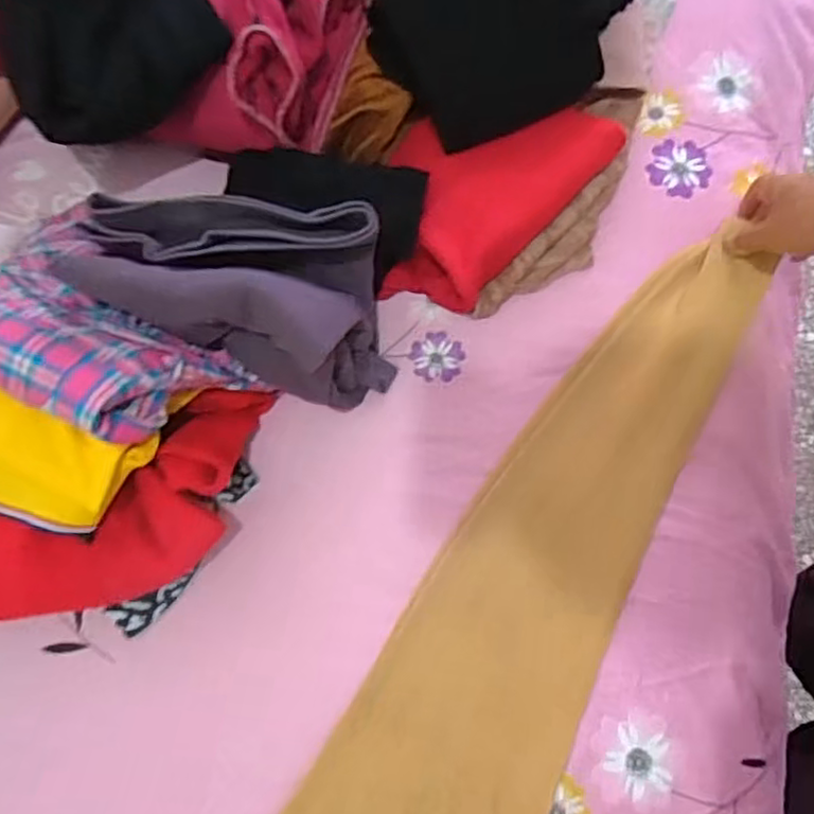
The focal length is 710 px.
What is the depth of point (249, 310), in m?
0.499
